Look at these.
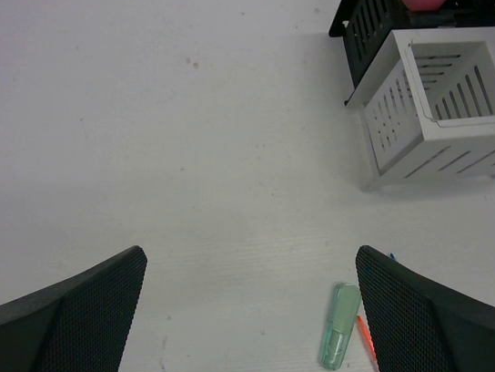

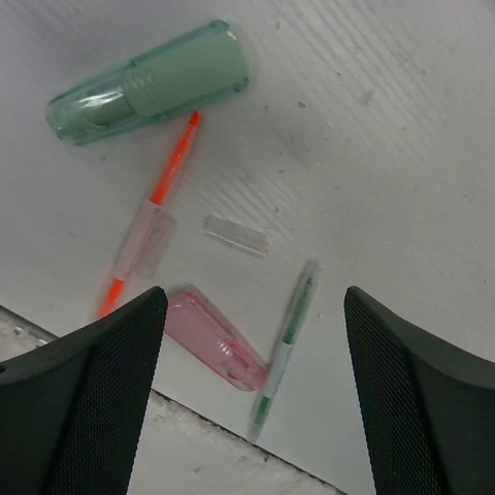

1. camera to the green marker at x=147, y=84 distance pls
about 156 millimeters
